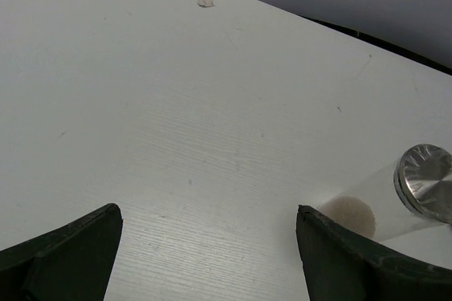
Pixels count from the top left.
**How far does the silver-lidded jar located at (421, 191) sit to either side of the jaws?**
0.164 metres to the right

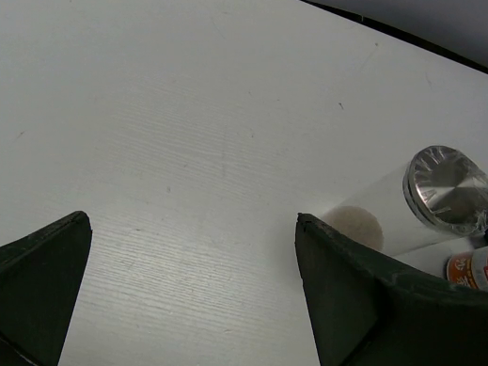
**How far does the silver-lidded jar located at (435, 199) sit to either side of the jaws?**
0.164 metres to the right

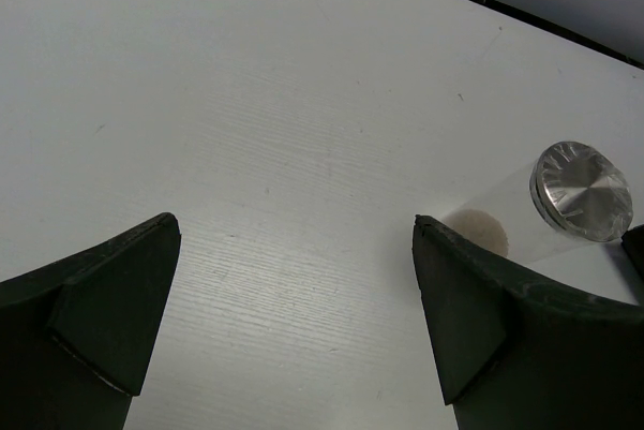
**How far does the silver-lidded jar located at (566, 202) sit to either side of the jaws?**
0.163 metres to the right

